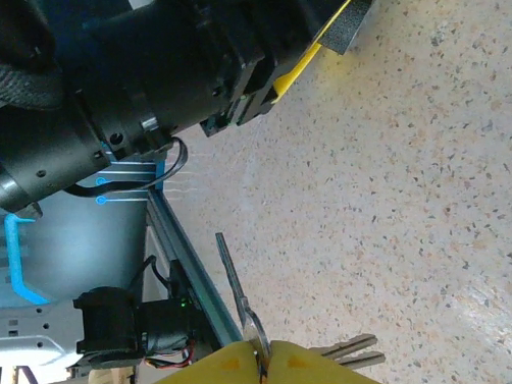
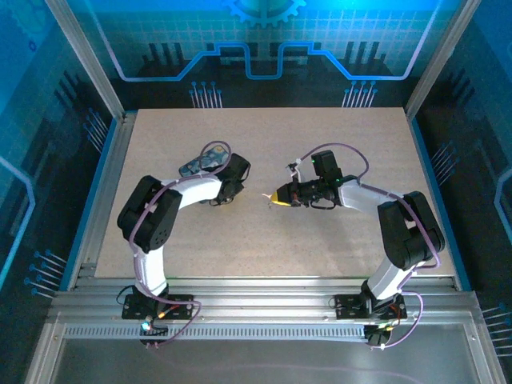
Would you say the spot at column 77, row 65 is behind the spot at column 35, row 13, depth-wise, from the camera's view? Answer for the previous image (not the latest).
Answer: Yes.
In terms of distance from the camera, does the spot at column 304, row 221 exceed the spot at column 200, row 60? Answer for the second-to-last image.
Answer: Yes.
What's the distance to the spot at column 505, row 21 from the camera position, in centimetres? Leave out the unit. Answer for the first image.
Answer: 15.6
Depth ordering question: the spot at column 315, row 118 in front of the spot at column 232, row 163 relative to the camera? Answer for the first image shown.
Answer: Yes.
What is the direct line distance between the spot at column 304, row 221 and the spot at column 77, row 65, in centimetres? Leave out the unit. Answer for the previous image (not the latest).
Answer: 17.8
